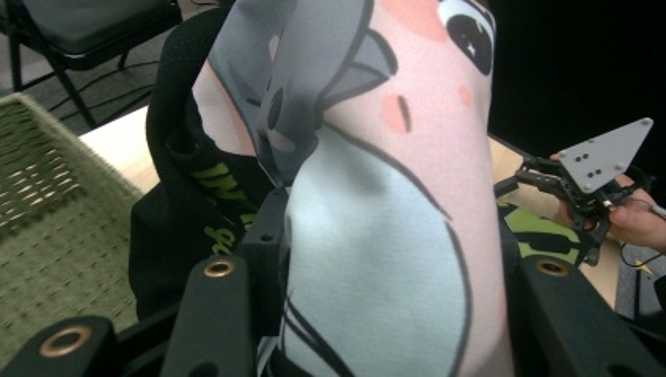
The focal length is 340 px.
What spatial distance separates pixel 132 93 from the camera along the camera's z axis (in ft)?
4.274

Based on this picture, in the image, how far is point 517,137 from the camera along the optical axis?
1.954 ft

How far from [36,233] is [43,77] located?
1.259 m

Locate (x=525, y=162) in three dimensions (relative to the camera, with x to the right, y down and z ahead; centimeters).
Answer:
(25.1, -3.4, 44.3)

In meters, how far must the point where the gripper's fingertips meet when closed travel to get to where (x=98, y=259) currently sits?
0.300

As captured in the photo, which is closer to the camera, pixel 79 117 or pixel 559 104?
pixel 559 104

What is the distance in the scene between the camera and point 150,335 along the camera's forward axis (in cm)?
6.7

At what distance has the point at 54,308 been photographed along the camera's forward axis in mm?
276

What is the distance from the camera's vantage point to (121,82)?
1.329 metres

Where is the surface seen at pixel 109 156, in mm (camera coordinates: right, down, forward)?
(-257, -37, 388)

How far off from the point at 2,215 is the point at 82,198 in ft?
0.193

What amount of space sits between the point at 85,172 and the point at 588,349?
0.359 meters

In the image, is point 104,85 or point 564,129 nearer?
point 564,129

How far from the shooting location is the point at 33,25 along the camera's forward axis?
82.8cm

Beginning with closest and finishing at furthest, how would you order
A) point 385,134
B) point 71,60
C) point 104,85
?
1. point 385,134
2. point 71,60
3. point 104,85

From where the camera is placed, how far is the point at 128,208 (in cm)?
27.5

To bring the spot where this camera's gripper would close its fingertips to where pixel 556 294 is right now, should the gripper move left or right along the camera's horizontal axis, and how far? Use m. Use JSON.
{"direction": "right", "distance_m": 0.030}

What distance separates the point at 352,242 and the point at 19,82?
4.437 ft

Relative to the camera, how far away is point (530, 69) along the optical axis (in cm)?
52.6

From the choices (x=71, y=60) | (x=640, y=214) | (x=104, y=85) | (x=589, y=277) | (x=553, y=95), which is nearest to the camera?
(x=640, y=214)

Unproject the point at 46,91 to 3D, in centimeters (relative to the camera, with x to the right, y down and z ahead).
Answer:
(-103.2, -34.9, 121.6)

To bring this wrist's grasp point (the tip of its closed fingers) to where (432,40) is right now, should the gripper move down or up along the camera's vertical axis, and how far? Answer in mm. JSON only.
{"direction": "up", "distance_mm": 34}

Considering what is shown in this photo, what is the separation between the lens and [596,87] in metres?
0.488

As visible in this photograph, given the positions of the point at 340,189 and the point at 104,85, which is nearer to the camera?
the point at 340,189

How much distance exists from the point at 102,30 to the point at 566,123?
111.2 centimetres

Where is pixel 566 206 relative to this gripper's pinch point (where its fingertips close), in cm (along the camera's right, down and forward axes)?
(26.5, 1.3, 28.6)

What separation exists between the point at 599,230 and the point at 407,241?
40.9 cm
